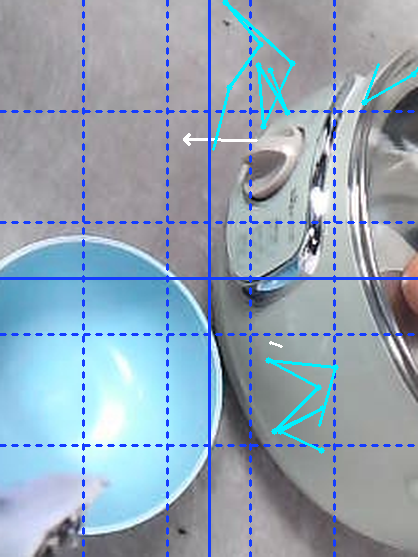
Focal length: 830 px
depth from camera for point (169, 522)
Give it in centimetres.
40.3
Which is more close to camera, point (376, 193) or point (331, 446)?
point (331, 446)
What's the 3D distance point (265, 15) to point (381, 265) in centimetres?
18.5
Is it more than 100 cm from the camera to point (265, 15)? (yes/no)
No.
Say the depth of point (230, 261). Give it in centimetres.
39.0
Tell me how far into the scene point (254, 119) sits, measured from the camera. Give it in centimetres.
50.3
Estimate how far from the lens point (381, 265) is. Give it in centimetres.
47.7
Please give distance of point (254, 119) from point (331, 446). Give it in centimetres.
22.0
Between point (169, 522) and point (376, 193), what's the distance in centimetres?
20.6
